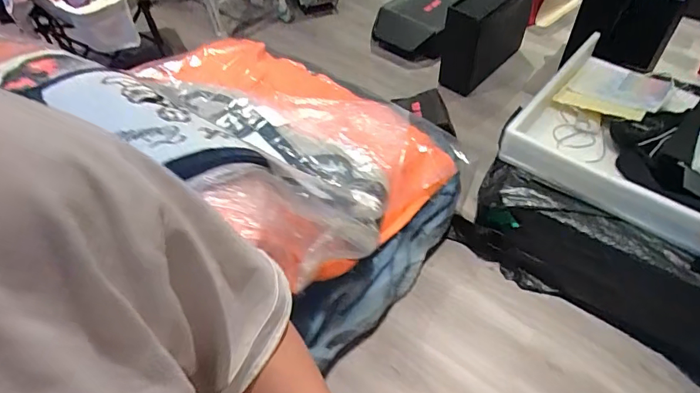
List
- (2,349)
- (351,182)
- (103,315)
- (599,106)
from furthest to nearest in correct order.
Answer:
(599,106) → (351,182) → (103,315) → (2,349)

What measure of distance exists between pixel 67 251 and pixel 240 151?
782 millimetres

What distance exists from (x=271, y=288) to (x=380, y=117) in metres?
1.067

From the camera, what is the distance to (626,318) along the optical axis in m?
1.346

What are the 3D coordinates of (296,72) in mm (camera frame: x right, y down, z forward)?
(-168, -399, 1546)

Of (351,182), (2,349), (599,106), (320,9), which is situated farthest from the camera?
(320,9)

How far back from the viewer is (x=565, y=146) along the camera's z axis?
1531mm

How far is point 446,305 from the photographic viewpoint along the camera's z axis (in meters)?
1.518

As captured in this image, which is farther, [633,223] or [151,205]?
[633,223]

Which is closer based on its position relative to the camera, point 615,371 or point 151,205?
point 151,205

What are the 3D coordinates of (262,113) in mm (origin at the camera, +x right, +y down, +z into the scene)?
(-258, -247, 1433)

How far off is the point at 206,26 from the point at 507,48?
5.421 ft

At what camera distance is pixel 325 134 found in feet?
4.398

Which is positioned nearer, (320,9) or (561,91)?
(561,91)

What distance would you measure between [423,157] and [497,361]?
66.3 cm

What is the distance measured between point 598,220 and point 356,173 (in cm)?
70.0

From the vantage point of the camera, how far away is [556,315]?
1.472m

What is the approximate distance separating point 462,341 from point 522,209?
0.450 meters

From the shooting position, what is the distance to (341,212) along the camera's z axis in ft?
3.402

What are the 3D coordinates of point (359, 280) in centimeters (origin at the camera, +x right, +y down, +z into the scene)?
(2.7, 22.1, 123.6)

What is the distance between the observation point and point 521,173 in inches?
55.32

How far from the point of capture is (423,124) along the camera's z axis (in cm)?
141.6

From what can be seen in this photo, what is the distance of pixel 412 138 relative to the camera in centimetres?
131.8
